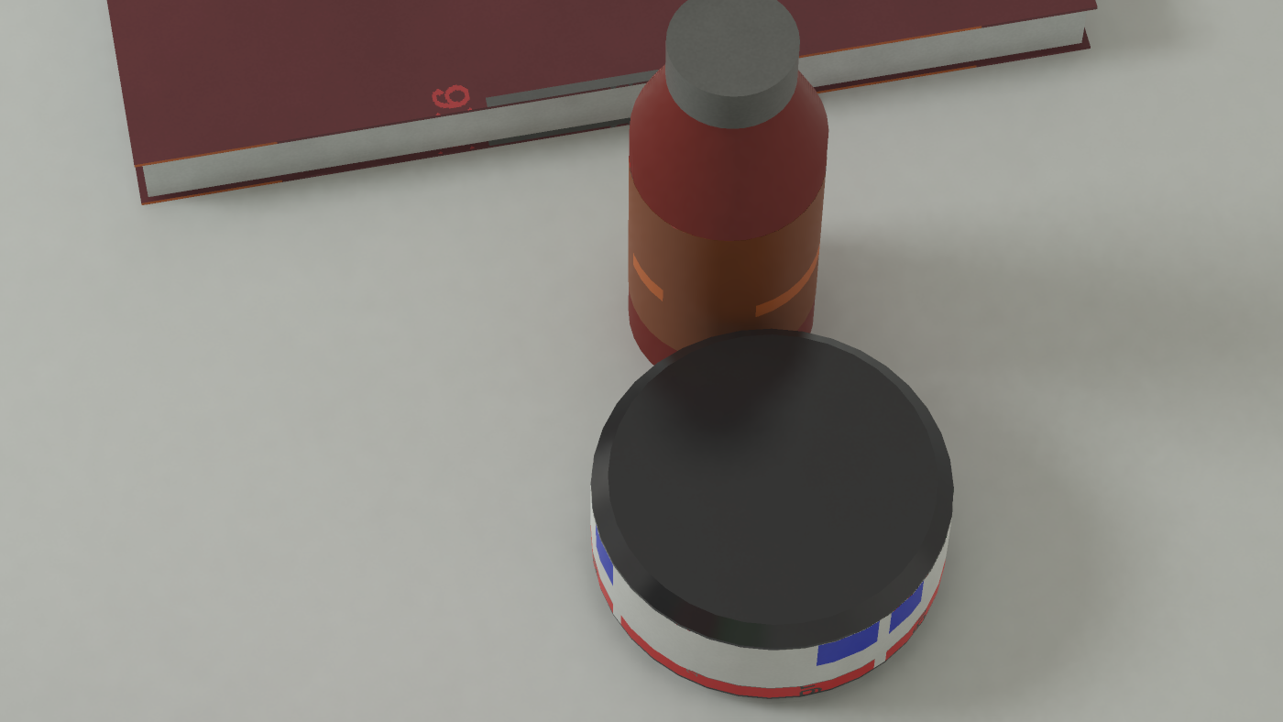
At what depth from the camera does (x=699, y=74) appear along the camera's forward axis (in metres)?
0.91

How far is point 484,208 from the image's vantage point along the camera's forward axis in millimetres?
1030

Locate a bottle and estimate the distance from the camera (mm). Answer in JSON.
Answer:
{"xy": [725, 180], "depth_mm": 927}

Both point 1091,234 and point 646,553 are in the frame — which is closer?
point 646,553

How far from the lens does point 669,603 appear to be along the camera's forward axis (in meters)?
0.94

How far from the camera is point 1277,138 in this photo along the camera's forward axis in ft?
3.42

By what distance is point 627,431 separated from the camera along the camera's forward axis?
958mm

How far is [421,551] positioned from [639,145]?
117 mm

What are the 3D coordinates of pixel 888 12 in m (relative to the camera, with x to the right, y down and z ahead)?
(0.063, -0.089, 1.038)

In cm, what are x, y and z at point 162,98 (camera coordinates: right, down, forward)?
(-12.0, -6.6, 102.3)

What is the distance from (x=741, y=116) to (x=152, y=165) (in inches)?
7.03

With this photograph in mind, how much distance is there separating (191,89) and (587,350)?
12.1 centimetres

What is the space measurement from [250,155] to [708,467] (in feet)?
0.51

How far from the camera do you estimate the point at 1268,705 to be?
961 millimetres

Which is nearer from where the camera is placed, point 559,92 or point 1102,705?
point 1102,705

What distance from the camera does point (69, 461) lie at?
0.99m

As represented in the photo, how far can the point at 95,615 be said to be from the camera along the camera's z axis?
0.97 metres
